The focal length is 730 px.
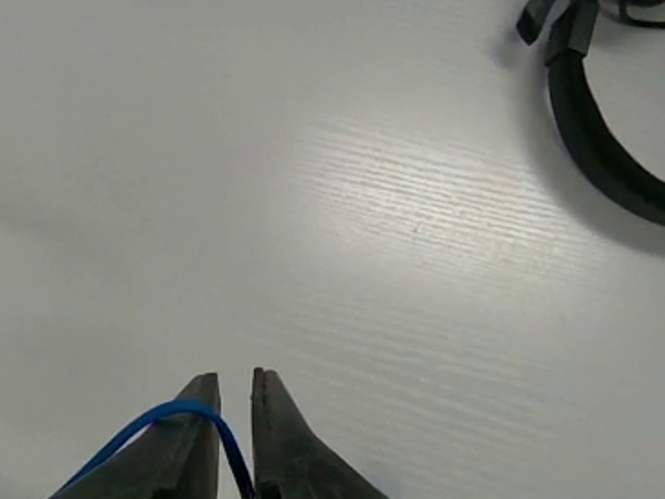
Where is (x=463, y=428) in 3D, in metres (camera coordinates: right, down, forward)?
(0.061, 0.085, 0.343)

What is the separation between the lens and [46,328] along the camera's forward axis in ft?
1.104

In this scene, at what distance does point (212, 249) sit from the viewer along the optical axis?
1.144ft

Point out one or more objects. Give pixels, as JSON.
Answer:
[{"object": "limp blue cable", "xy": [185, 406]}]

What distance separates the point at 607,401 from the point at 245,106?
0.736 feet

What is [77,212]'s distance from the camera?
1.139 feet

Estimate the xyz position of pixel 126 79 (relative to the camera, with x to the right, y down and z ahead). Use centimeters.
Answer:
(-10.4, -8.5, 36.0)

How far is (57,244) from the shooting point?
1.128 ft

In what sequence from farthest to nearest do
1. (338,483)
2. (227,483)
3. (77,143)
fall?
(77,143) > (227,483) > (338,483)

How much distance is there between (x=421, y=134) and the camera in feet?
1.201

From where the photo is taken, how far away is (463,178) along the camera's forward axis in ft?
1.193

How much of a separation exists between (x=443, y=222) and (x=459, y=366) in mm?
70

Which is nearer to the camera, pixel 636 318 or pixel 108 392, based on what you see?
pixel 108 392

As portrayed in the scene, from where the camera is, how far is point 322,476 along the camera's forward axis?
89 mm

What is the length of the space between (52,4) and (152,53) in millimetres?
59

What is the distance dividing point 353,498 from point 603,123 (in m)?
0.296

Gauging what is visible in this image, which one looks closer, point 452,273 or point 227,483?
point 227,483

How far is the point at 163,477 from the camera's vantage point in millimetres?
87
